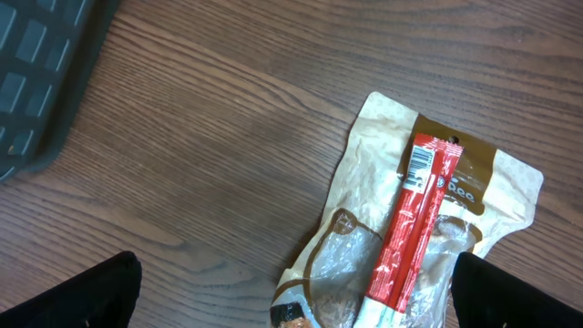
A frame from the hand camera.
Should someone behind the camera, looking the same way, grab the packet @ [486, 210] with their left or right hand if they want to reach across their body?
Left.
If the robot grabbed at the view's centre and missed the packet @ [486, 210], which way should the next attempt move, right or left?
Right.
